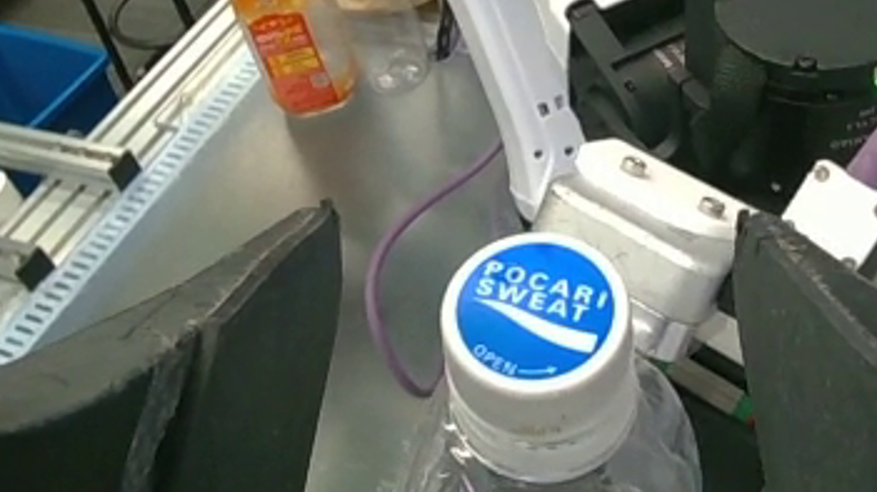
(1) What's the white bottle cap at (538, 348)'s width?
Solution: roughly 2.7 cm
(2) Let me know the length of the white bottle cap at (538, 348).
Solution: Estimated 3.9 cm.
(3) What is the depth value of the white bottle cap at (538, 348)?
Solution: 14.4 cm.
